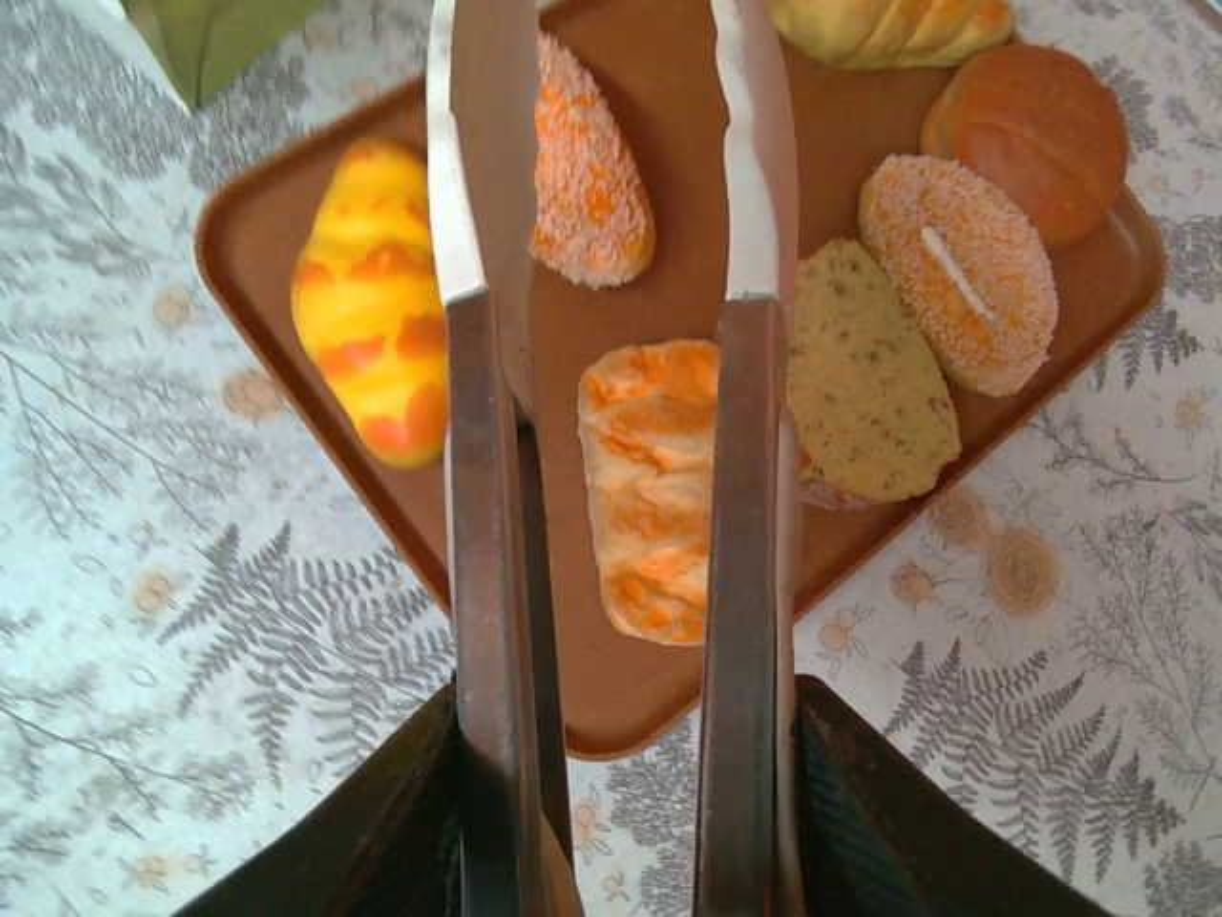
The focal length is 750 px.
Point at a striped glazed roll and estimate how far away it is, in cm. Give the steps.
Pixel: (653, 482)
Endpoints: (636, 637), (650, 345)
Size in the image = √((650 − 636)² + (637 − 345)²) = 292 px
Actual size ≈ 10.5 cm
Distance = focal length × actual size / size in the image = 750 × 10.5 / 292 = 27.0 cm
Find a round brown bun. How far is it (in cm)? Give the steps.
Pixel: (1043, 123)
Endpoints: (957, 71), (1120, 197)
Size in the image = √((1120 − 957)² + (197 − 71)²) = 206 px
Actual size ≈ 9.1 cm
Distance = focal length × actual size / size in the image = 750 × 9.1 / 206 = 33.1 cm
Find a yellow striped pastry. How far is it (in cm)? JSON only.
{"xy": [369, 300], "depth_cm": 25.5}
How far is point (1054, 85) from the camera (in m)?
0.320
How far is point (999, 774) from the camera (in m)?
0.324
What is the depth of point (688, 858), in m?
0.293
